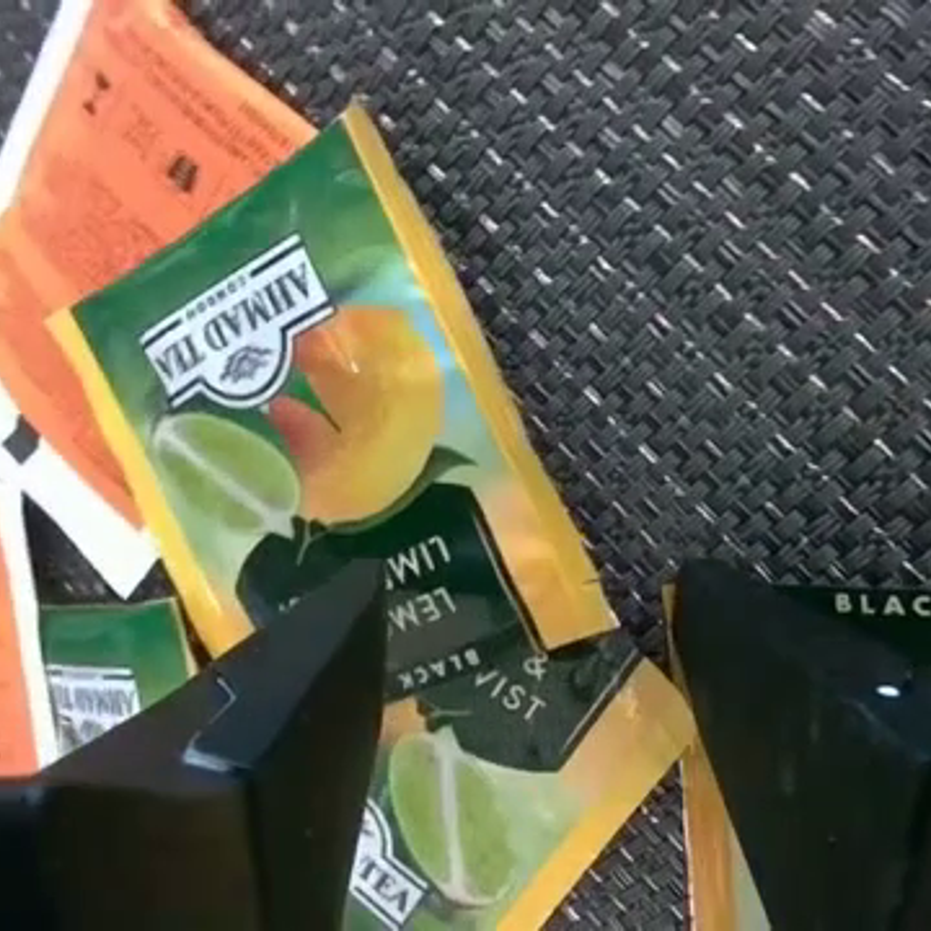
Input: To get the green lemon-lime sachet at pixel column 311, row 425 more centred, should the arm rotate the camera a bit left?
Output: yes
Input: To drag the green lemon-lime sachet at pixel column 311, row 425 away from the centre of the photo, which way should it be pulled, right or left?
Output: left
